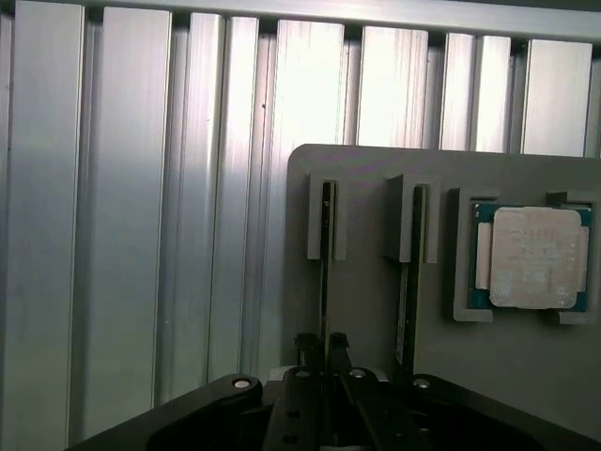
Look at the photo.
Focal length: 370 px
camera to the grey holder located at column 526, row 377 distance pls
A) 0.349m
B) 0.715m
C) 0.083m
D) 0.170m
D) 0.170m
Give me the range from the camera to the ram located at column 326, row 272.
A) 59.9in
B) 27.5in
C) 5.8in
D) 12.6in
C) 5.8in
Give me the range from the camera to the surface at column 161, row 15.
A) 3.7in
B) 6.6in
B) 6.6in
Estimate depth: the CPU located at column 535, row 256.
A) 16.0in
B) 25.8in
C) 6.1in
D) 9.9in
C) 6.1in
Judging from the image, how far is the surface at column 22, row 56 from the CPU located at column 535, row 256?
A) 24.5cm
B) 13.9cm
A) 24.5cm
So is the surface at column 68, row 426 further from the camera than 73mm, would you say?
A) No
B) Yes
B) Yes
